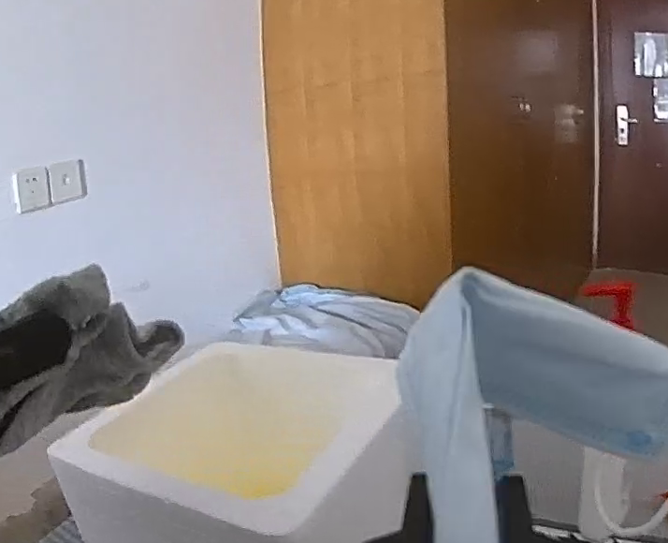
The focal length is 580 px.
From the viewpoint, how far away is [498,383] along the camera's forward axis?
138 mm

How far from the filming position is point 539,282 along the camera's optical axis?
7.690 ft

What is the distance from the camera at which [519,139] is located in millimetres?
1962

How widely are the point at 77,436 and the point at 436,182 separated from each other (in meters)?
1.276

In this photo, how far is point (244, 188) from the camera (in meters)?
1.671

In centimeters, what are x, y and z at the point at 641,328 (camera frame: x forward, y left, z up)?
(257.7, -153.3, -26.4)

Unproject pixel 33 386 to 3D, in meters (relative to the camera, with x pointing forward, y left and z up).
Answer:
(0.178, 0.107, -0.035)

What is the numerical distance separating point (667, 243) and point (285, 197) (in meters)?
2.800

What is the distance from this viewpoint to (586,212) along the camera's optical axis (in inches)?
130.30

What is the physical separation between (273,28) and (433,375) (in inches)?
66.92

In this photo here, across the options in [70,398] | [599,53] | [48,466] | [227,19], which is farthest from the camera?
[599,53]

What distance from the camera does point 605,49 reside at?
127.79 inches

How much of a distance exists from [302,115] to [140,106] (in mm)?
501

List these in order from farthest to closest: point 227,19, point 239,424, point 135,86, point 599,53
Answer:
1. point 599,53
2. point 227,19
3. point 135,86
4. point 239,424

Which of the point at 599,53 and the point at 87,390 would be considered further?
the point at 599,53

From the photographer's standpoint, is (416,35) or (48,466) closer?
(48,466)

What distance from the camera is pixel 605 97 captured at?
3.333 meters

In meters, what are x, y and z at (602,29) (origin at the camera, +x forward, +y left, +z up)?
(3.226, -1.643, 1.645)

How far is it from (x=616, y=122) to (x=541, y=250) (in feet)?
5.352

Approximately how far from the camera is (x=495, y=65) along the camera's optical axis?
1688 millimetres

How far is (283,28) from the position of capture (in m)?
1.602

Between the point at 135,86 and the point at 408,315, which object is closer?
the point at 135,86

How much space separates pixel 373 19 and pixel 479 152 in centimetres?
50.2
